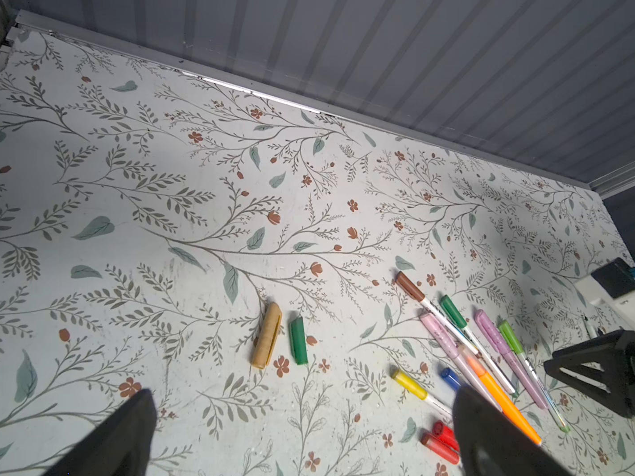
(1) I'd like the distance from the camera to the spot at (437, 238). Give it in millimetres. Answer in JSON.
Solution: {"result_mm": 455}
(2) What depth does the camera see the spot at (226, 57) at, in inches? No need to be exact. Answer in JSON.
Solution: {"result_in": 16}
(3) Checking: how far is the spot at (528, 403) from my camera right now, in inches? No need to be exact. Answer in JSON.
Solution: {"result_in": 16}
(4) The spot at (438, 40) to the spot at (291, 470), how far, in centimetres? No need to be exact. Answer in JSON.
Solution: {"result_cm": 51}
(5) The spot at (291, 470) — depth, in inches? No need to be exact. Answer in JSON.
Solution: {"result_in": 10}
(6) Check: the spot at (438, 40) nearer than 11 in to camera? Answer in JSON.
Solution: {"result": false}
